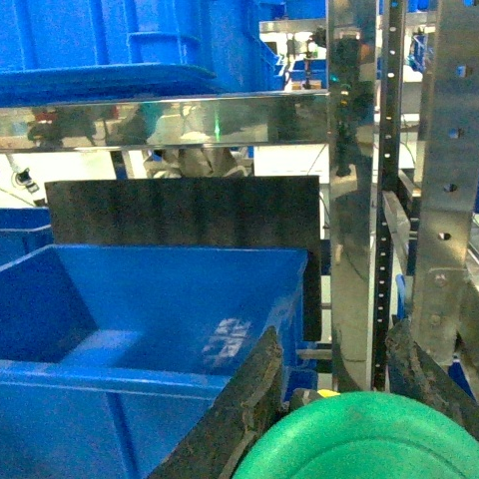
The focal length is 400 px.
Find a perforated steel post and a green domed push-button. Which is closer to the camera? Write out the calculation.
Perforated steel post: at (452, 180), depth ≈ 34.8 cm
Green domed push-button: at (372, 438), depth ≈ 6.4 cm
Compare the depths: 6.4 < 34.8
Closer to the camera: green domed push-button
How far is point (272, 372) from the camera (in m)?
0.08
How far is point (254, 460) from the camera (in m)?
0.07
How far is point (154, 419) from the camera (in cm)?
35.2
